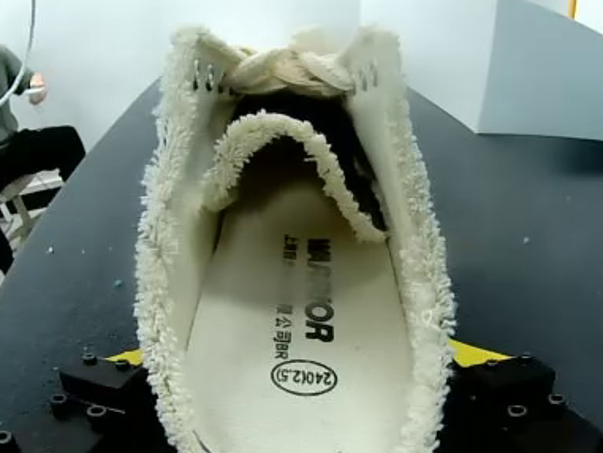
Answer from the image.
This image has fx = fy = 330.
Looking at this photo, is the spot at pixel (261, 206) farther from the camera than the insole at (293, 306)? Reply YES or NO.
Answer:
YES.
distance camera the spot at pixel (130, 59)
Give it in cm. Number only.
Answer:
125.0
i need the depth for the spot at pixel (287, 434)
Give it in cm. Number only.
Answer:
7.2
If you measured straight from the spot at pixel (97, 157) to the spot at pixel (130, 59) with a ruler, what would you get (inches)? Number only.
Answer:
53.2
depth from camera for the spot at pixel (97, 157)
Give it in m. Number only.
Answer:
0.263
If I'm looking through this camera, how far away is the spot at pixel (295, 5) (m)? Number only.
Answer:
1.191
